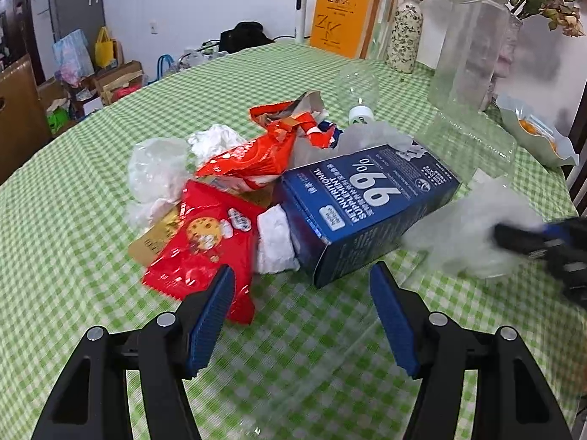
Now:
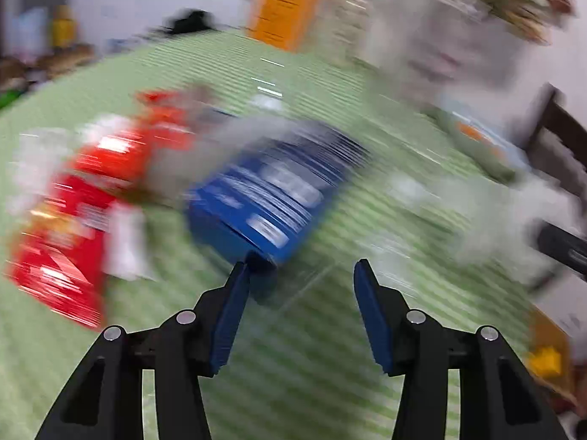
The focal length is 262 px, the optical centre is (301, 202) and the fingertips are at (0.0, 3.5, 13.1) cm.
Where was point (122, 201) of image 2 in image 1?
[254, 204]
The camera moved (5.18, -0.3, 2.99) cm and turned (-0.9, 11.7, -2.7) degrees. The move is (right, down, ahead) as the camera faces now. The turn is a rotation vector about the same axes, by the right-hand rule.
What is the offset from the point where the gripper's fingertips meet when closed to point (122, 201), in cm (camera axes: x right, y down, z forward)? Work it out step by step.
Same point in image 1: (254, 204)
Lens distortion: too large to triangulate
Depth by eye ≈ 14.6 cm
Right of the camera ≈ -12.1 cm
Down from the camera ≈ 0.0 cm
Offset = (right, down, depth) - fingertips = (-12.1, 0.0, 14.6) - (0.0, 3.5, 13.1) = (-12.1, -3.5, 1.5) cm
Between the fingers? no
